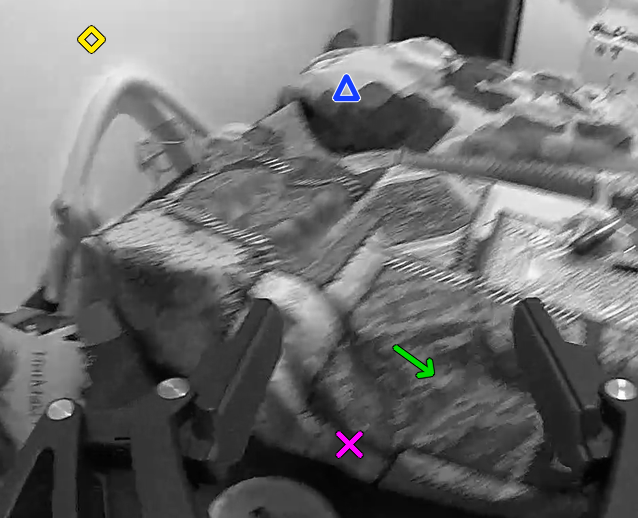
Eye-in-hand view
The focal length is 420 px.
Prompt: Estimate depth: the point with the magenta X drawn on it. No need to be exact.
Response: 445mm

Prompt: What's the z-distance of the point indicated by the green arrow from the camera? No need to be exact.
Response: 422mm

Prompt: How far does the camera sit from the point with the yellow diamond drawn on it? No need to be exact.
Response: 912mm

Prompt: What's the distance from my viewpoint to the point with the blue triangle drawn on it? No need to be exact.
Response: 888mm

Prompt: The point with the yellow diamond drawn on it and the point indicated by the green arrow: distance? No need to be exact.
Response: 1138mm

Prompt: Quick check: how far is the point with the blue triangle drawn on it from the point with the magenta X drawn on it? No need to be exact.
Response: 743mm

